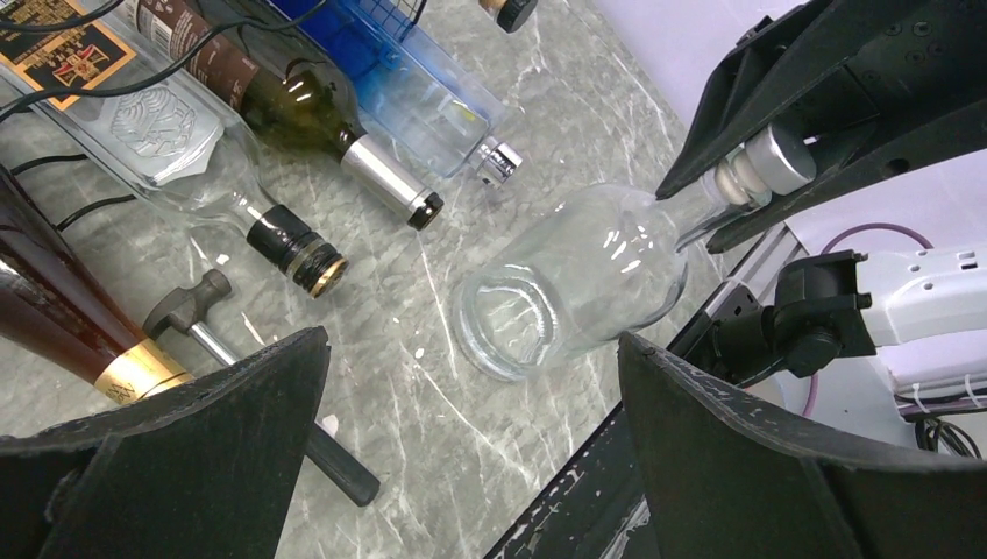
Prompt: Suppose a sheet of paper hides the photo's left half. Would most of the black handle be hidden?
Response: Yes

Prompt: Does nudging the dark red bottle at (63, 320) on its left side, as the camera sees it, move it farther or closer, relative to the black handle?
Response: Closer

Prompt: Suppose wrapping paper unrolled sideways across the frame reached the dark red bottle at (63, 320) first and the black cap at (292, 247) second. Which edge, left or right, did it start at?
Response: Left

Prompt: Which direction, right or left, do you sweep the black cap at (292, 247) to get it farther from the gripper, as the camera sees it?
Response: Left

